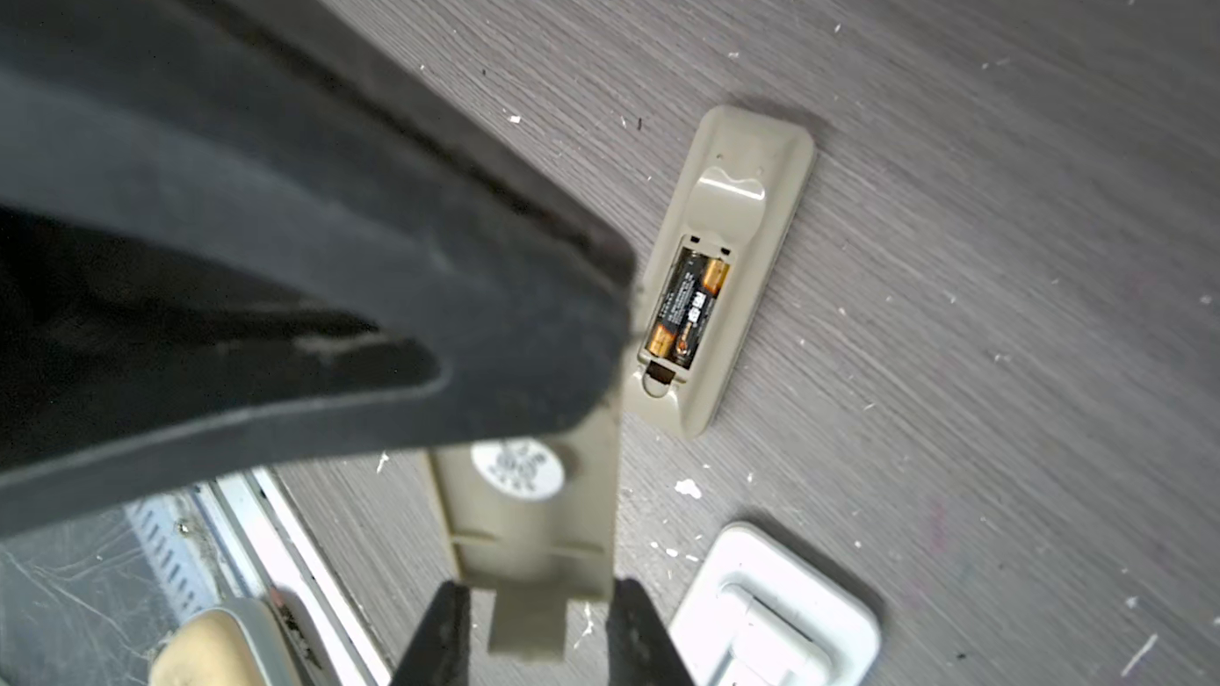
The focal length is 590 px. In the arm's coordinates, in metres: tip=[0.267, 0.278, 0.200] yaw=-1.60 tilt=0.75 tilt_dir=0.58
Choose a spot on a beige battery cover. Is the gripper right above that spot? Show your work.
Beige battery cover: pixel (530, 530)
Where the gripper would land: (536, 607)
Offset right in the image ≈ 0.006 m
Offset up in the image ≈ 0.014 m
Image right, in the arm's axes = (cos(yaw), sin(yaw)) = (cos(-1.60), sin(-1.60)) = (-0.029, -1.000)
Image up, in the arm's axes = (-sin(yaw), cos(yaw)) = (1.000, -0.029)
Move = offset right * image right + offset up * image up = 0.006 * (-0.029, -1.000) + 0.014 * (1.000, -0.029) = (0.014, -0.006) m
Goal = tip + move = (0.267, 0.278) + (0.014, -0.006) = (0.281, 0.272) m
Length of the move = sqrt(0.014^2 + (-0.006)^2) = 0.015 m
Lined up (within 0.02 m)? 0.015 < 0.02, so yes
